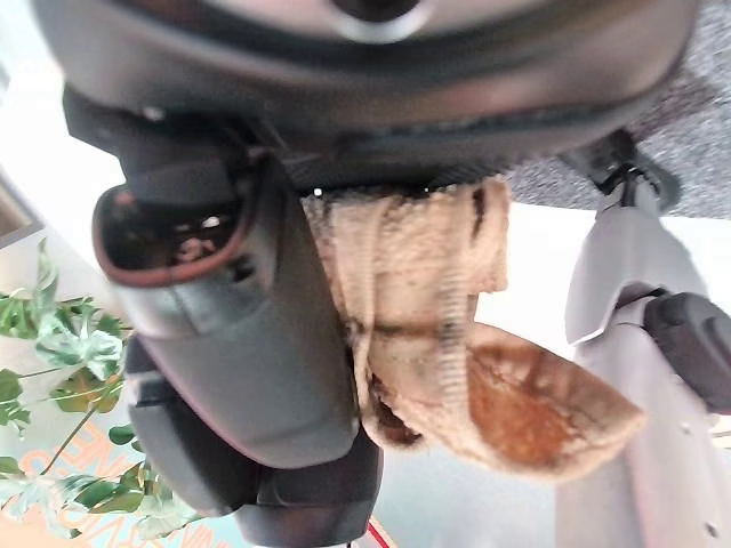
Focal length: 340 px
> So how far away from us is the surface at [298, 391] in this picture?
76 mm.
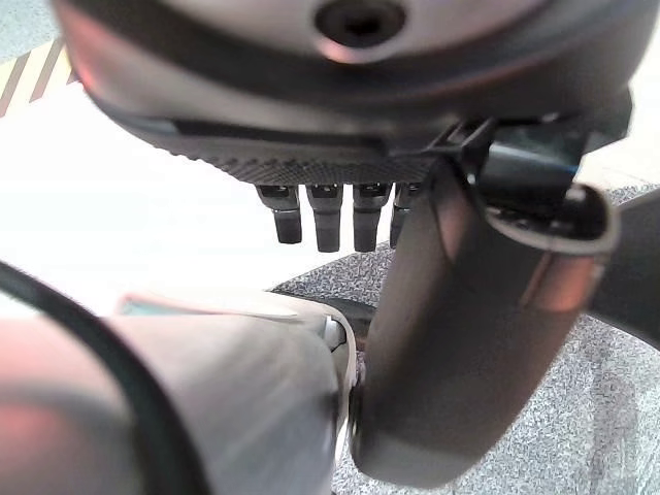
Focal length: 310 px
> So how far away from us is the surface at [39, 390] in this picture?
77 mm.
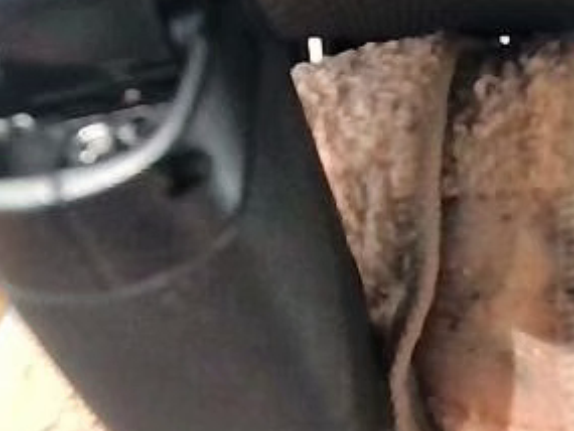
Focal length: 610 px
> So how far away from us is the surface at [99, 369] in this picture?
67 mm.
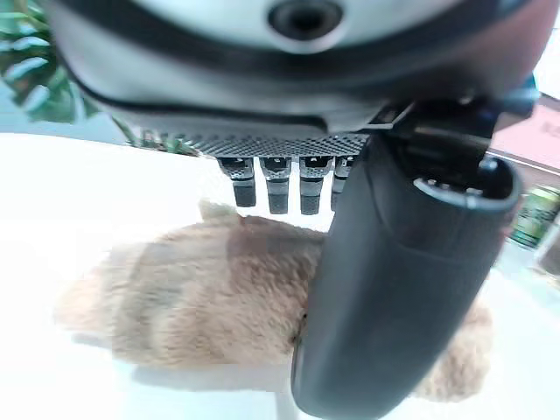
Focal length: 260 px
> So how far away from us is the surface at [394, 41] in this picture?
42 mm.
